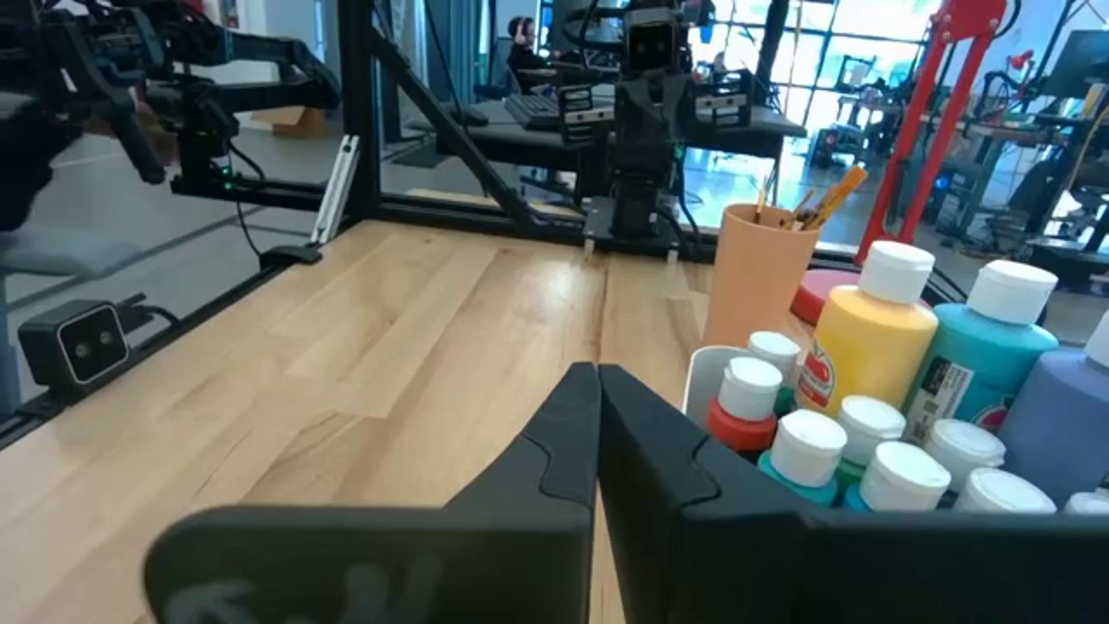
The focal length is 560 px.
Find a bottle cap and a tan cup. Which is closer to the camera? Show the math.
Bottle cap: at (1014, 286), depth ≈ 24.7 cm
Tan cup: at (765, 253), depth ≈ 43.1 cm
Comparison: 24.7 < 43.1
Closer: bottle cap
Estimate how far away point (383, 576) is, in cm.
3.5
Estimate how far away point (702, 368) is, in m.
0.34
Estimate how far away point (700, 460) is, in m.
0.07
